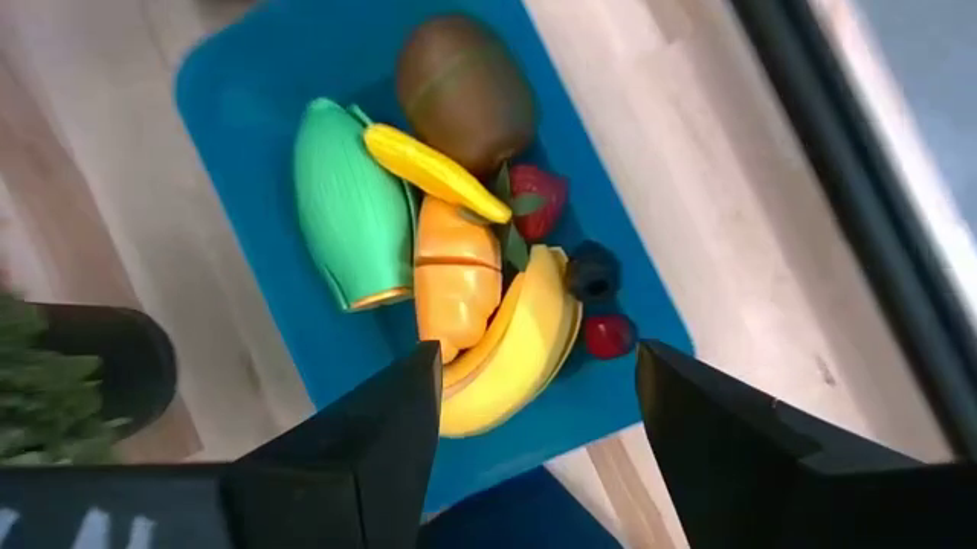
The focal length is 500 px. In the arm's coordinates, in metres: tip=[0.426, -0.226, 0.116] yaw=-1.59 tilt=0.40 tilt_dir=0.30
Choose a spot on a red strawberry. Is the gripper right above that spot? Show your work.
Red strawberry: at (538, 199)
Spot straight below the gripper: (556, 326)
Gap right in the image ≈ -0.007 m
Gap up in the image ≈ 0.051 m
Image right, in the arm's axes = (cos(yaw), sin(yaw)) = (cos(-1.59), sin(-1.59)) = (-0.019, -1.000)
Image up, in the arm's axes = (-sin(yaw), cos(yaw)) = (1.000, -0.019)
Move = gap right · image right + gap up · image up = -0.007 · (-0.019, -1.000) + 0.051 · (1.000, -0.019) = (0.051, 0.006) m
Goal = tip + move = (0.426, -0.226) + (0.051, 0.006) = (0.477, -0.220) m
Length of the move = √(0.051² + 0.006²) = 0.051 m
Lined up (within 0.02 m)? 0.051 ≥ 0.02, so no
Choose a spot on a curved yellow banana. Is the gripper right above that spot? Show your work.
Curved yellow banana: at (512, 359)
Spot straight below the gripper: (556, 326)
Gap right in the image ≈ -0.018 m
Gap up in the image ≈ -0.013 m
Image right, in the arm's axes = (cos(yaw), sin(yaw)) = (cos(-1.59), sin(-1.59)) = (-0.019, -1.000)
Image up, in the arm's axes = (-sin(yaw), cos(yaw)) = (1.000, -0.019)
Move = gap right · image right + gap up · image up = -0.018 · (-0.019, -1.000) + (-0.013) · (1.000, -0.019) = (-0.013, 0.018) m
Goal = tip + move = (0.426, -0.226) + (-0.013, 0.018) = (0.413, -0.208) m
Length of the move = √((-0.013)² + 0.018²) = 0.022 m
Lined up (within 0.02 m)? 0.022 ≥ 0.02, so no
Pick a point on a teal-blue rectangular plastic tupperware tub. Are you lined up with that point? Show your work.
Teal-blue rectangular plastic tupperware tub: at (245, 92)
Spot straight below the gripper: (556, 326)
Gap right in the image ≈ -0.124 m
Gap up in the image ≈ 0.095 m
Image right, in the arm's axes = (cos(yaw), sin(yaw)) = (cos(-1.59), sin(-1.59)) = (-0.019, -1.000)
Image up, in the arm's axes = (-sin(yaw), cos(yaw)) = (1.000, -0.019)
Move = gap right · image right + gap up · image up = -0.124 · (-0.019, -1.000) + 0.095 · (1.000, -0.019) = (0.097, 0.122) m
Goal = tip + move = (0.426, -0.226) + (0.097, 0.122) = (0.523, -0.104) m
Length of the move = √(0.097² + 0.122²) = 0.156 m
Lined up (within 0.02 m)? 0.156 ≥ 0.02, so no
